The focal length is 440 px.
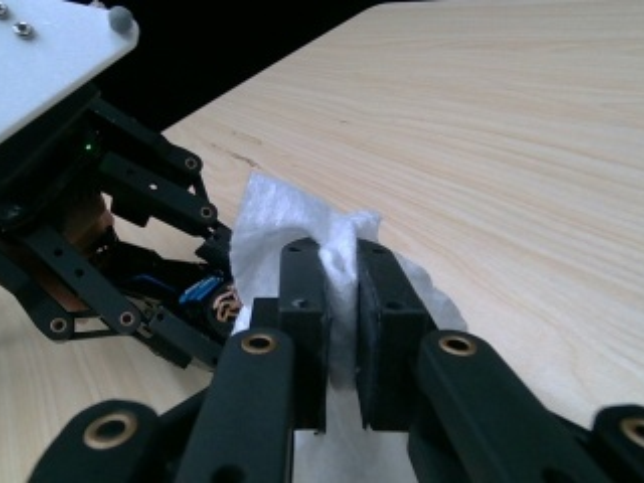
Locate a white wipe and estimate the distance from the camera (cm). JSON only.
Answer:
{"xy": [286, 228], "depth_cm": 10.9}

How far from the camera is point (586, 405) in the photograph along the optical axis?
15.8 centimetres

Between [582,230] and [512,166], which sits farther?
[512,166]

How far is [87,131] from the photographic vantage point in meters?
0.155

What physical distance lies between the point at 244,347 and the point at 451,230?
19.4 cm

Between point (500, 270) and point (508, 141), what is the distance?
112mm

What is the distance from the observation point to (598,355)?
17.0cm

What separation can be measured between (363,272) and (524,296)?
134mm

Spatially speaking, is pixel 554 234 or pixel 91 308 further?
pixel 554 234

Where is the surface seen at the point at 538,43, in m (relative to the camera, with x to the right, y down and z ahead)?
(0.178, -0.165, 0.375)

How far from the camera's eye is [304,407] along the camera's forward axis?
0.077m

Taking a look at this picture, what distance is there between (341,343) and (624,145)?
23.6 cm

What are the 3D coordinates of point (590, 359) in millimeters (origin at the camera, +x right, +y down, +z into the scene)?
(99, 44, 170)

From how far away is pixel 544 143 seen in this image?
0.273 meters

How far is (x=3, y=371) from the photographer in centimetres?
26.4

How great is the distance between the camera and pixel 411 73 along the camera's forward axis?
0.409 meters

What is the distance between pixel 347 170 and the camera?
31.9 cm

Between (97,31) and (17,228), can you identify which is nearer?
(97,31)
